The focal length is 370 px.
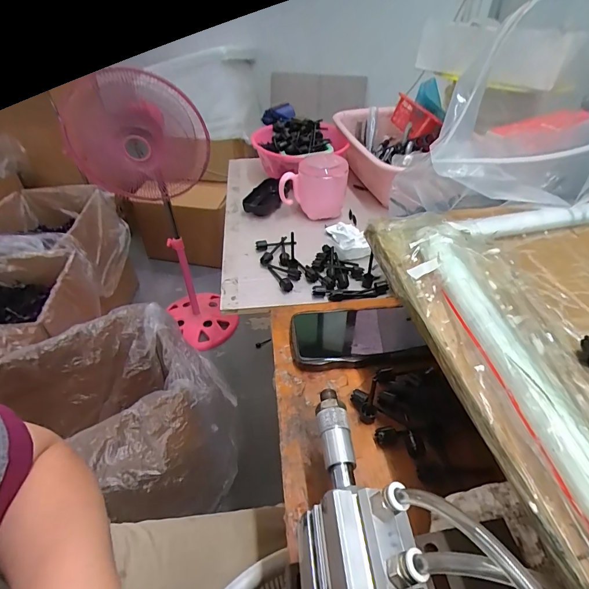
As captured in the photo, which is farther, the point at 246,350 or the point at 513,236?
the point at 246,350

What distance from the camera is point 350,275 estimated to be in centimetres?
51.6

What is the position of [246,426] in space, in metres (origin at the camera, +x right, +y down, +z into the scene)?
(-0.144, 0.393, 1.107)

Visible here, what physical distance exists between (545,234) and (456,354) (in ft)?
0.593

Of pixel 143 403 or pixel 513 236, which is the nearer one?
pixel 513 236

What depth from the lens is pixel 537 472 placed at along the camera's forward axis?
17.9cm

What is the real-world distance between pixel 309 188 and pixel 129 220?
132.5 centimetres

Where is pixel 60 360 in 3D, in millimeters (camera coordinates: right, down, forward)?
(-504, 143, 797)

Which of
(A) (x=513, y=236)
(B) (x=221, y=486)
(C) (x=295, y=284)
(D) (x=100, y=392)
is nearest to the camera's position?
(A) (x=513, y=236)

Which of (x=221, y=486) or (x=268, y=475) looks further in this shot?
(x=268, y=475)

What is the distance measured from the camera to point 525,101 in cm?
76.0

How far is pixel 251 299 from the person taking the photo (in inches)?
19.23

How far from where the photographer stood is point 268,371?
122.0cm

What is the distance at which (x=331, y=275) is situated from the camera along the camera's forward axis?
0.503 metres

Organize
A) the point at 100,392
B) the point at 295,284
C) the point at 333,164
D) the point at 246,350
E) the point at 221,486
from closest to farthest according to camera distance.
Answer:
the point at 295,284 → the point at 333,164 → the point at 221,486 → the point at 100,392 → the point at 246,350

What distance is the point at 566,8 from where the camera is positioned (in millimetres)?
642

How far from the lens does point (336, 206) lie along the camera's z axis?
2.025 feet

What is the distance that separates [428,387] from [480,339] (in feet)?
0.475

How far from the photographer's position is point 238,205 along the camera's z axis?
2.163ft

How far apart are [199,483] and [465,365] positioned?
2.062 feet

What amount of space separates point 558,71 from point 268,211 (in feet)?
2.023

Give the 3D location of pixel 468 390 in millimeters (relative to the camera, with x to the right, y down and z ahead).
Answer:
(104, 58, 223)

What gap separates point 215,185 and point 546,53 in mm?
1251
